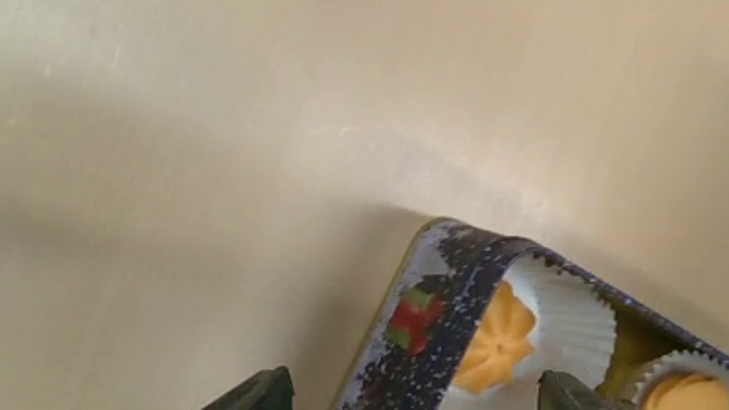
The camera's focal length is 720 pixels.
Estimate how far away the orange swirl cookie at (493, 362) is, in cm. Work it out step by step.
Real size ≈ 3.6 cm
Opposite edges: (478, 395), (523, 302)
Size in pixels = sqrt((523 - 478)^2 + (395 - 302)^2) = 103 px
Distance from the camera = focal length * real size / size in pixels = 720 * 3.6 / 103 = 25.2 cm
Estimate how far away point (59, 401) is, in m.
0.206
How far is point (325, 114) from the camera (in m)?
0.223
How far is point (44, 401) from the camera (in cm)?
20.4
